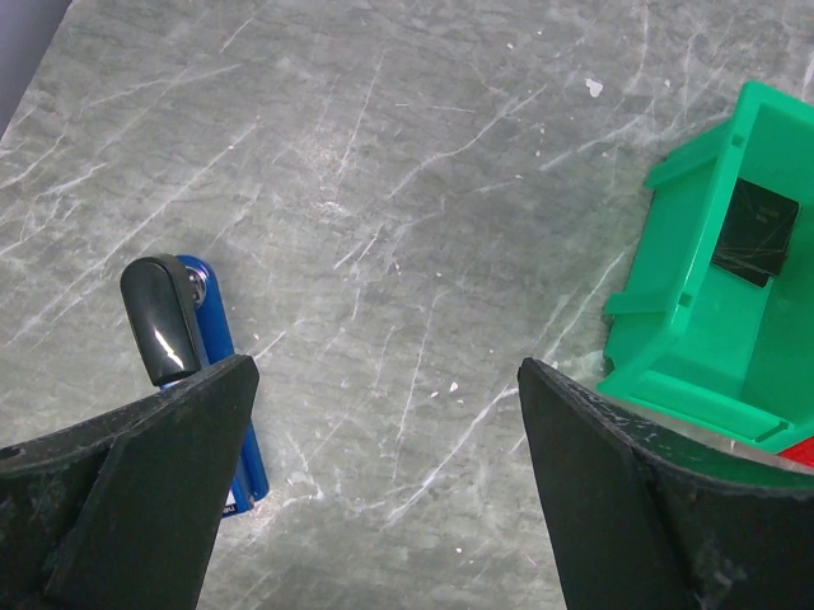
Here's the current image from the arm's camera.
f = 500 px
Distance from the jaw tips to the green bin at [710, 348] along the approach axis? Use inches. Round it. Around 5 inches
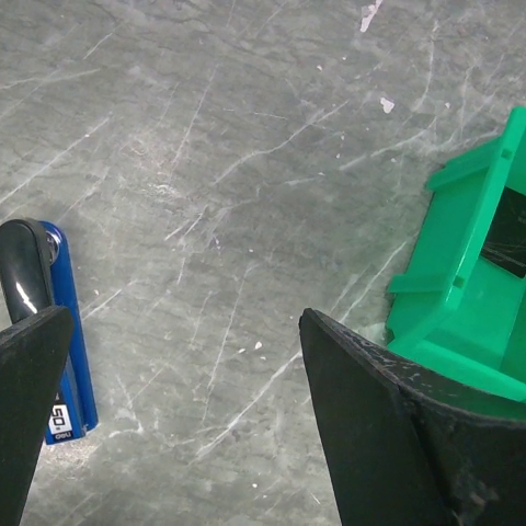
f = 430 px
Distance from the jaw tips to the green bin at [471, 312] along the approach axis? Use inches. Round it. Around 4 inches
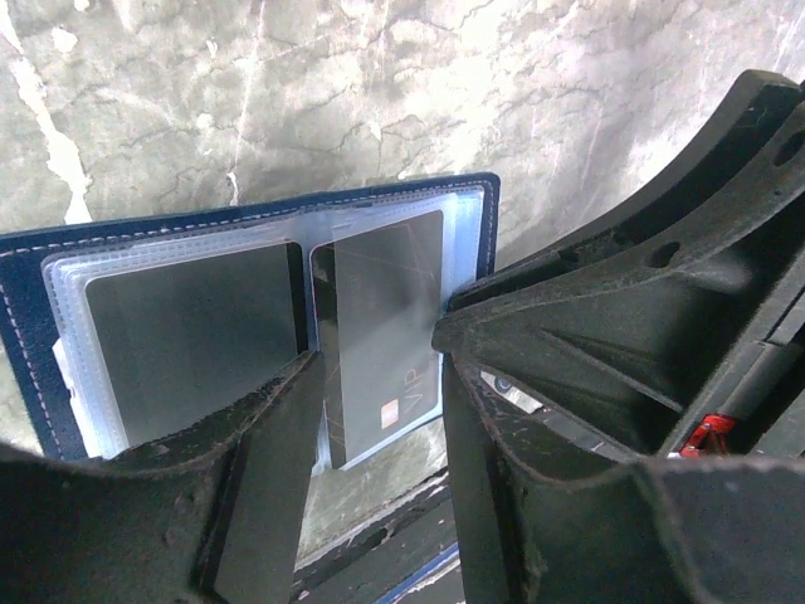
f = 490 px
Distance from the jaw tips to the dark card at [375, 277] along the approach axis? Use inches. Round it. Around 1 inch
